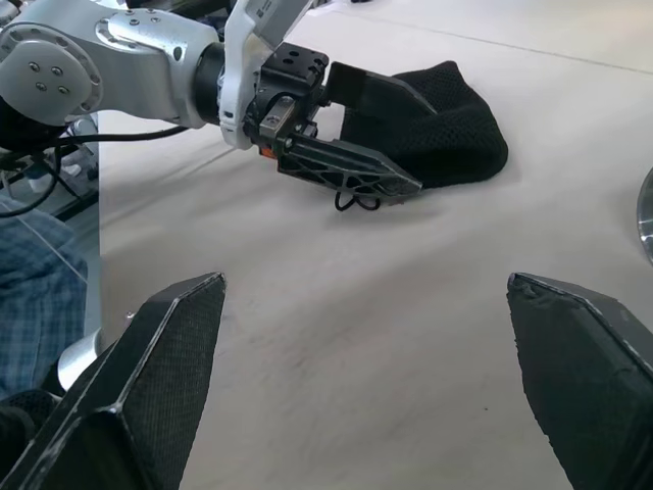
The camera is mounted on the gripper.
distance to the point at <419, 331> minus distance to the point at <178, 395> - 9 centimeters
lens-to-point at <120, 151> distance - 40 centimeters
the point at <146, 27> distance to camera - 22 centimeters
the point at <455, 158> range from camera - 23 centimeters
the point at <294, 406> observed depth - 16 centimeters
